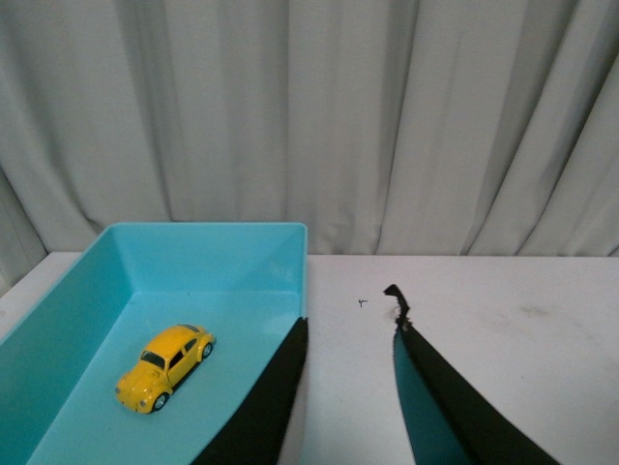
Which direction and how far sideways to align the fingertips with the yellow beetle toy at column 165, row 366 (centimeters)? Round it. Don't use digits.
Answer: Left by fourteen centimetres
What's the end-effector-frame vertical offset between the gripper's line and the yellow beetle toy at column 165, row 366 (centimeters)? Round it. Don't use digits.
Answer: Down by twenty-one centimetres
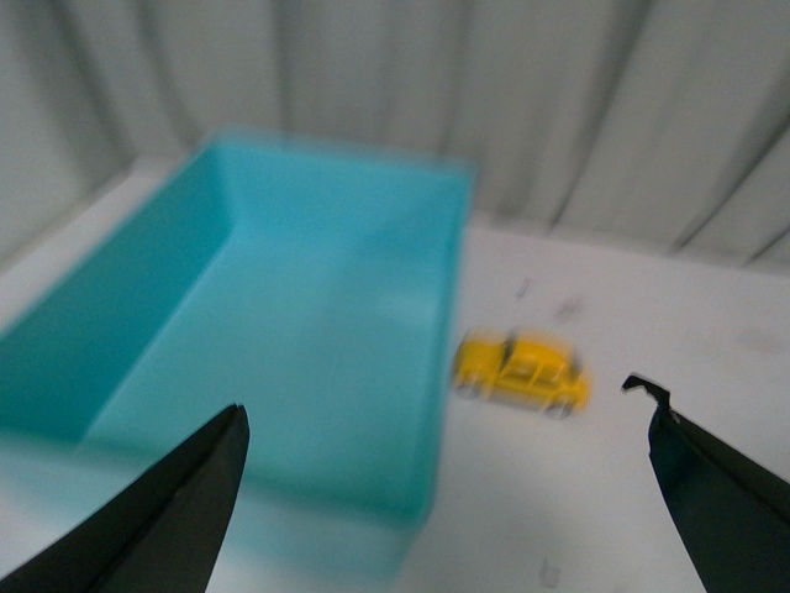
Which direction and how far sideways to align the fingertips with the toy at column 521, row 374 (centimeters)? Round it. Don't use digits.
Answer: Right by eight centimetres
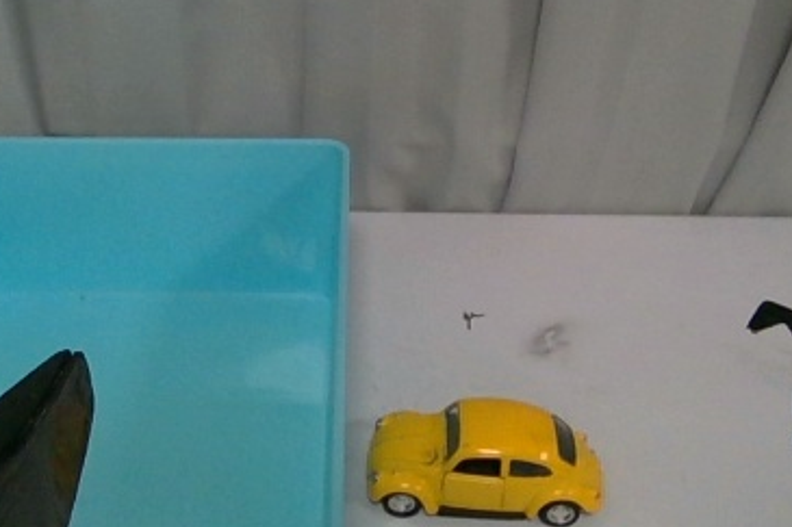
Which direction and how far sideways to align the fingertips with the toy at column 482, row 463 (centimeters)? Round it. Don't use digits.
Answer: Right by five centimetres
